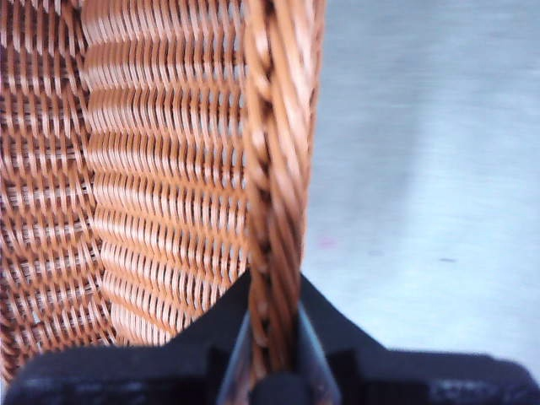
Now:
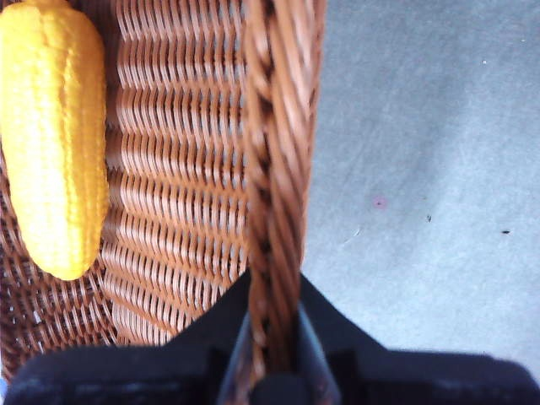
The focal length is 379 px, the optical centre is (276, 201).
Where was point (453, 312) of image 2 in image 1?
[414, 342]
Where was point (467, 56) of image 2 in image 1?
[390, 101]
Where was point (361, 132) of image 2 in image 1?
hidden
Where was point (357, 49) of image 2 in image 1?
hidden
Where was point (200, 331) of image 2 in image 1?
on the gripper
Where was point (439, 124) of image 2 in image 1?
[373, 164]
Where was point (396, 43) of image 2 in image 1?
[325, 96]
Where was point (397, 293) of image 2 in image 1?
hidden
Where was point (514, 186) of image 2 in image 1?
[451, 215]
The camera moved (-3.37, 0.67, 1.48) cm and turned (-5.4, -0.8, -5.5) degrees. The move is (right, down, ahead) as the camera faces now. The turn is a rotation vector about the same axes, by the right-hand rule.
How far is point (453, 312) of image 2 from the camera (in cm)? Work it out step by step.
Same point in image 1: (414, 342)
Lens distortion: small
Without the rotation = (414, 342) rotated by (5.4, 0.8, 5.5) degrees = (403, 316)
Disparity in x = 403 - 453 = -50 px
Pixels from centre = 403 - 276 = 127 px
Depth = (focal length · move right - pixels from centre · move ahead) / disparity = (379 · (-3.37) - 127 · 1.48) / (-50) = (-1277.23 - 187.96) / (-50) = -1465.19 / (-50) = 29.3 cm
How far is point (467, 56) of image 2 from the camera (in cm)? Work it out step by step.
Same point in image 1: (390, 101)
Lens distortion: small
Without the rotation = (390, 101) rotated by (5.4, 0.8, 5.5) degrees = (410, 73)
Disparity in x = 410 - 467 = -57 px
Pixels from centre = 410 - 276 = 134 px
Depth = (focal length · move right - pixels from centre · move ahead) / disparity = (379 · (-3.37) - 134 · 1.48) / (-57) = (-1277.23 - 198.32) / (-57) = -1475.55 / (-57) = 25.9 cm
